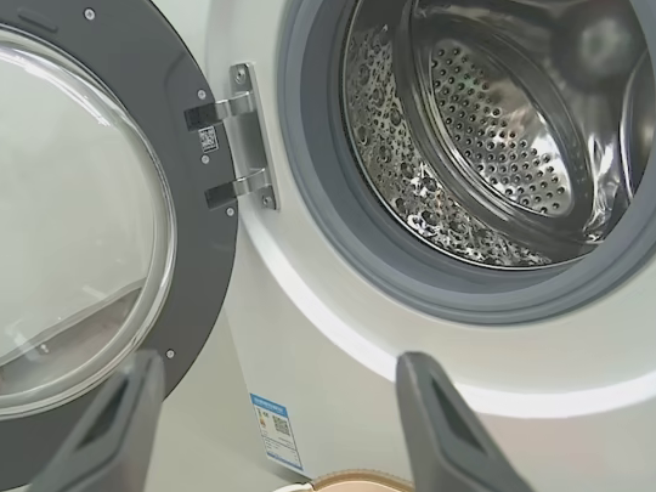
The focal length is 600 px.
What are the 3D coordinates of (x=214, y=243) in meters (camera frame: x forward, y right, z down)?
(0.591, -0.112, -0.003)

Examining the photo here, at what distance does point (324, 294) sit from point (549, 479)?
0.917ft

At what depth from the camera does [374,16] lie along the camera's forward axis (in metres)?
0.566

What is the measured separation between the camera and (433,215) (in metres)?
0.605

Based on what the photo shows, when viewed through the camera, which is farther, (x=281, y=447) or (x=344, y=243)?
(x=281, y=447)

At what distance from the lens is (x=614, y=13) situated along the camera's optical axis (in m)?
0.452

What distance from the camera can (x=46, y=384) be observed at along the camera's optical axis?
0.475 metres

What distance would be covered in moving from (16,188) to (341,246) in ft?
0.984

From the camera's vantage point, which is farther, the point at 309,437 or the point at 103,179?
the point at 309,437

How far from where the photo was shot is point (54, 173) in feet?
1.541

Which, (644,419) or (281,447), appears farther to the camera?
(281,447)

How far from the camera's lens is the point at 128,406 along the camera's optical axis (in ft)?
0.295

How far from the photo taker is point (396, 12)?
567 millimetres

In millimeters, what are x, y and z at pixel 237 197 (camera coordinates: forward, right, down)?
(610, -91, -48)

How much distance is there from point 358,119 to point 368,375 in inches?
9.88

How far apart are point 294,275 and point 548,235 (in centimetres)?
25.3

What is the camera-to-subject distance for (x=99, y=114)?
48.4 centimetres
